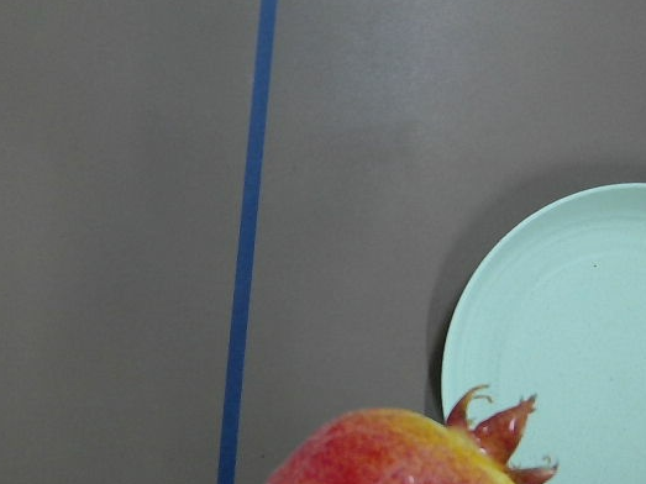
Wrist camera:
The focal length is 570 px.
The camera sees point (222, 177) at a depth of 0.358m.
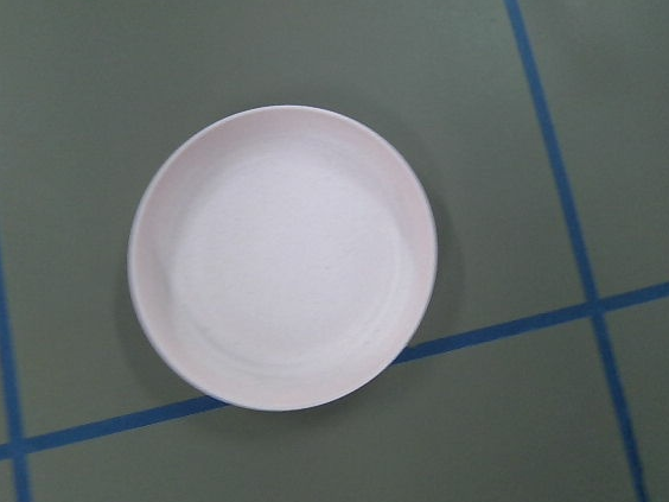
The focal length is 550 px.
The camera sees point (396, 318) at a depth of 0.377m.
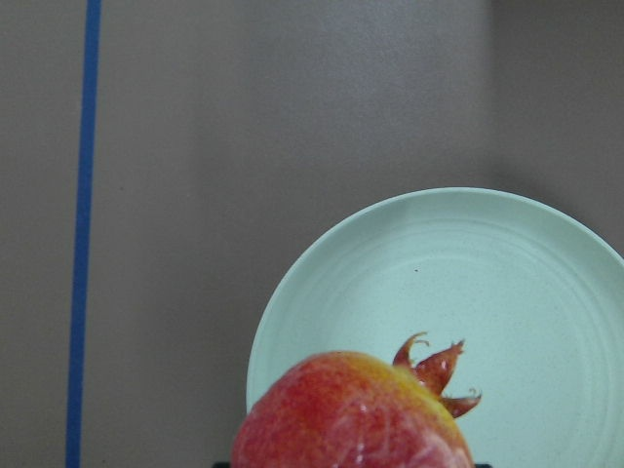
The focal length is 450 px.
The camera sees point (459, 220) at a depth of 0.262m.
